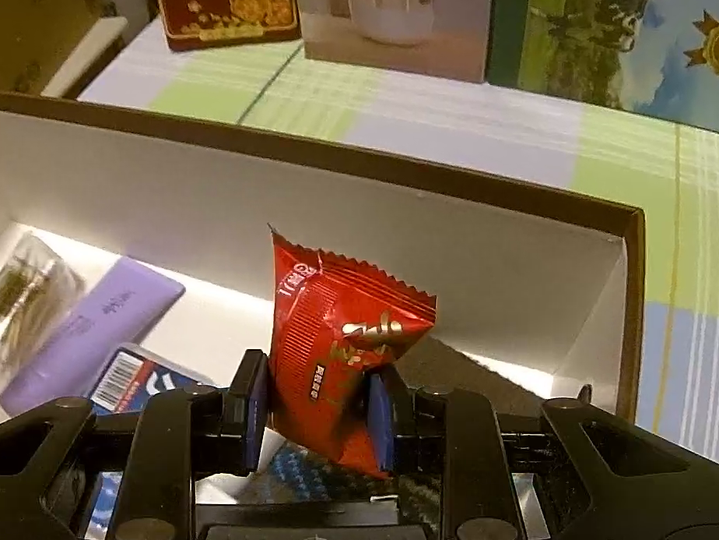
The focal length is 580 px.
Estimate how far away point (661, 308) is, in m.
0.266
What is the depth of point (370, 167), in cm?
19.4
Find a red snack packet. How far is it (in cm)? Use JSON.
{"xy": [345, 317], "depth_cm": 12.5}
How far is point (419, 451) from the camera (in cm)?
9.3
